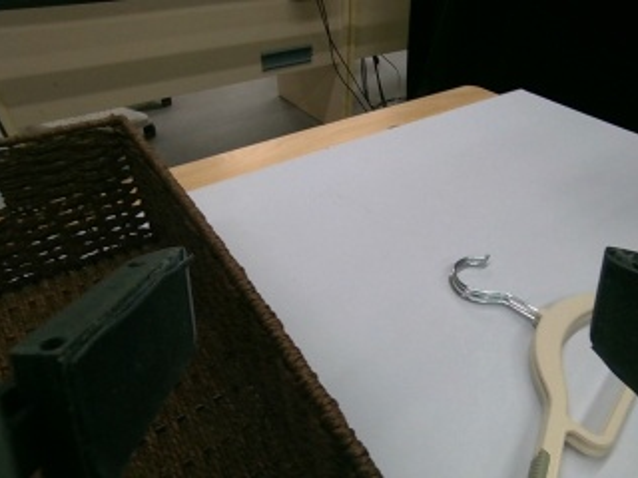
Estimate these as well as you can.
How far does the camera sit from the surface at [174, 70] in mm?
about 1413 millimeters
Depth of the surface at [597, 249] from the viewer in mm?
about 386 millimeters
Estimate how far the surface at [66, 134] lies from the brown basket at [54, 214] in the physical scene. In mm, please.
about 64 millimeters
The brown basket at [54, 214] is how far from the camera in mm?
about 343 millimeters
How far is the surface at [78, 102] from where the picture was taken in mm?
about 1319 millimeters
Can you tell how far the surface at [272, 42] is from the camera in mm?
about 1528 millimeters
I'm trying to tell which is farther from the camera, the surface at [503, 146] or the surface at [66, 134].
the surface at [503, 146]
